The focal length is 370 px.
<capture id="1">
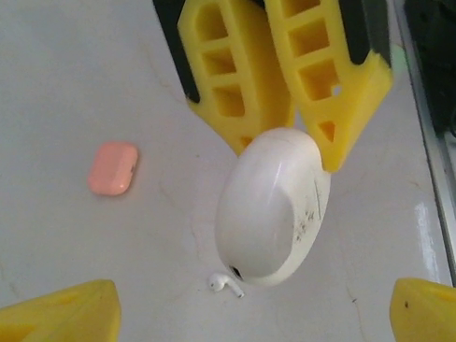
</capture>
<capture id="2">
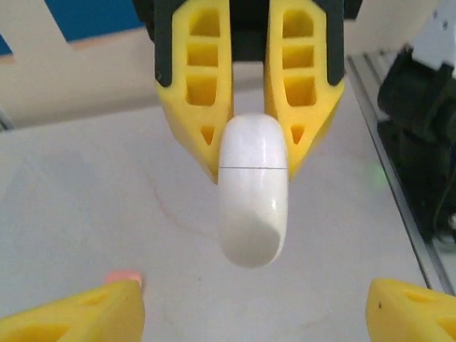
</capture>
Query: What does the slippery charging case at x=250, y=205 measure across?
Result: 1.9 centimeters
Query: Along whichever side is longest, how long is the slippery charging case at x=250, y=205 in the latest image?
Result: 4.5 centimeters
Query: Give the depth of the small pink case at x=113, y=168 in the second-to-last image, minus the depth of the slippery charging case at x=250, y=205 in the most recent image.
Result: 27.5 centimeters
